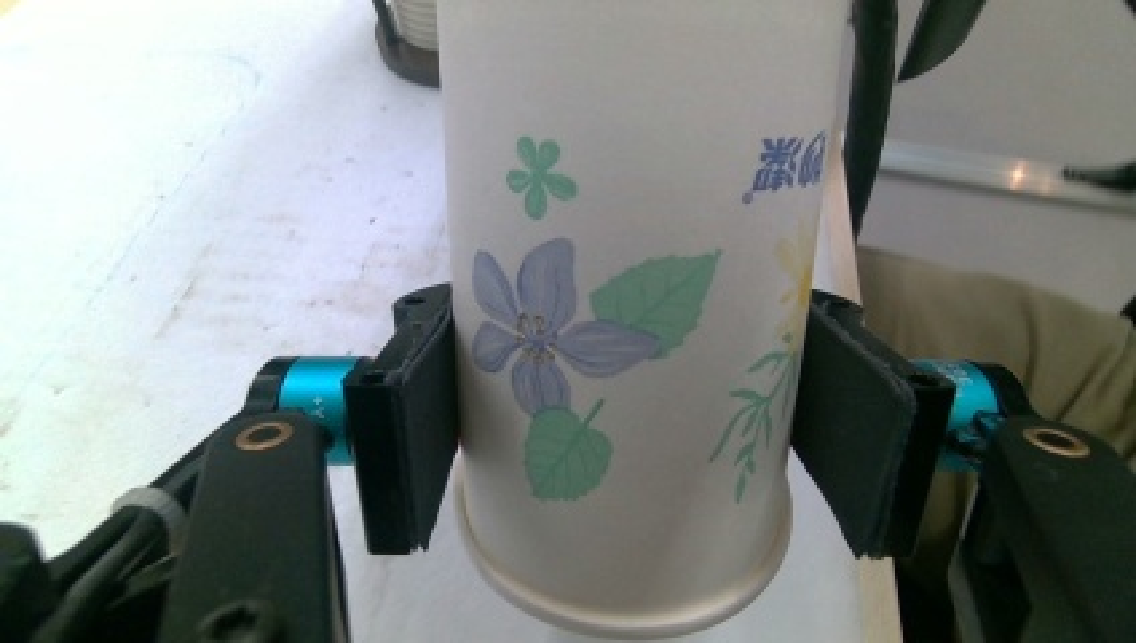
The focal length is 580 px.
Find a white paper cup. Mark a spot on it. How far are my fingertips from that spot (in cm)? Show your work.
Where the fingertips would meet: at (617, 359), depth: about 11.4 cm
White paper cup: at (641, 111), depth: about 6.5 cm
Forward = object depth - fingertip depth = 6.5 - 11.4 = -4.9 cm
Right of the fingertips: about -0.1 cm
Down from the fingertips: about -3.1 cm
Total distance = sqrt(forward^2 + right^2 + down^2) = sqrt((-4.9)^2 + (-0.1)^2 + (-3.1)^2) = 5.8 cm
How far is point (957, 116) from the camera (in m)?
1.09
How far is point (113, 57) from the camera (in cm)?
34.3
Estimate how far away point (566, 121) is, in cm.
6.7
